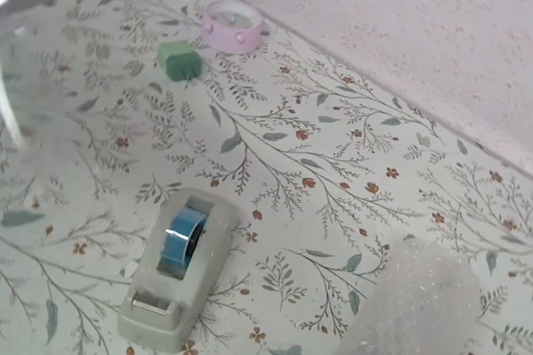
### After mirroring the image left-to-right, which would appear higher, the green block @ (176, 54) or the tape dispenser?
the green block

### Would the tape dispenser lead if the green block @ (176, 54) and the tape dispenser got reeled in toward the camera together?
yes

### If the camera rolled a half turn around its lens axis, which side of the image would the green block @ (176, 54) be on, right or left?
right

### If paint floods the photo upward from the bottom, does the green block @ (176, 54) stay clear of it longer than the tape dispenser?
yes

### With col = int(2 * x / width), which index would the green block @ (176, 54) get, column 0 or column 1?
column 0

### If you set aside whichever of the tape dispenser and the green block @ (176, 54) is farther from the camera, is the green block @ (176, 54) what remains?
no

